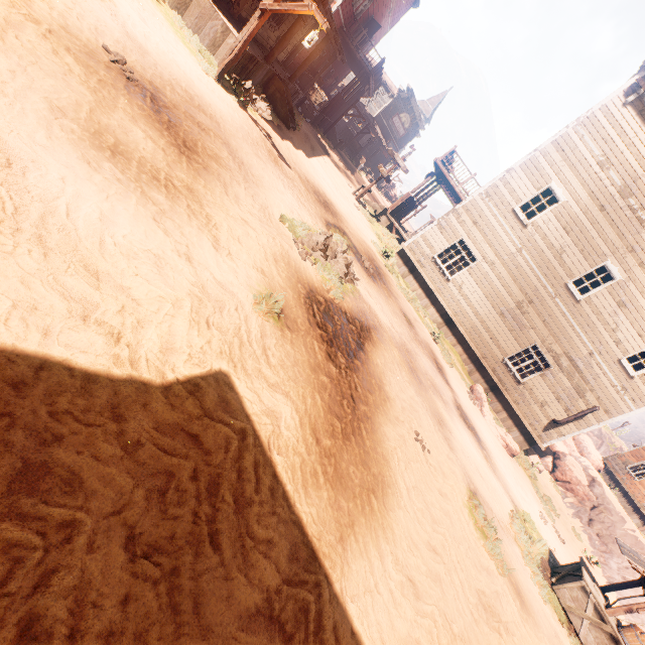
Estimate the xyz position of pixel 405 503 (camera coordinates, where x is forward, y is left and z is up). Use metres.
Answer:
(4.52, -1.17, -2.54)

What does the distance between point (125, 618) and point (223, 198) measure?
518 centimetres

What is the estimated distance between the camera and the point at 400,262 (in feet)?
54.1

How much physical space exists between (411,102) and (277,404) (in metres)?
43.4

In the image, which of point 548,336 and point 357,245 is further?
point 548,336

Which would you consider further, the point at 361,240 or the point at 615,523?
the point at 615,523

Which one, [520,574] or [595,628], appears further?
[595,628]

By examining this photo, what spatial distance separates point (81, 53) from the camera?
4.37 m

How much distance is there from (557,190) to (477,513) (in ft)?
44.8

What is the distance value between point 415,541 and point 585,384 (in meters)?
15.0

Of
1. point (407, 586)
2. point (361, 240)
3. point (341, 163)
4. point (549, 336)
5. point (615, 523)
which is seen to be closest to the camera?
point (407, 586)

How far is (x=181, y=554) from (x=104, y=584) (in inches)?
17.3

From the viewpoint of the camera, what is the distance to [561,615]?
7.03 metres

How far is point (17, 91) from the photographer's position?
10.0ft

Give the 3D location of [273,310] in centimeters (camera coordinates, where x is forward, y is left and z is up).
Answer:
(421, 64, 15)

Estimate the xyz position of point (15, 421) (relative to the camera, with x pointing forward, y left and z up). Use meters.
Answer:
(1.75, 1.67, -0.54)

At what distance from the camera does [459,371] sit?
14602 millimetres

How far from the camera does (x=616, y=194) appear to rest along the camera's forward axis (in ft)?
42.6

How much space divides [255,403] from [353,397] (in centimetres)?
215

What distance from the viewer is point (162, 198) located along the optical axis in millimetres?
3898

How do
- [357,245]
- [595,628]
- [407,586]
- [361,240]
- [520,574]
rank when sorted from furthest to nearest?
1. [361,240]
2. [357,245]
3. [595,628]
4. [520,574]
5. [407,586]

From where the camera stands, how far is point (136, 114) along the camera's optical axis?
15.2 ft

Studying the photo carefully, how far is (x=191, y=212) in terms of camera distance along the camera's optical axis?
169 inches
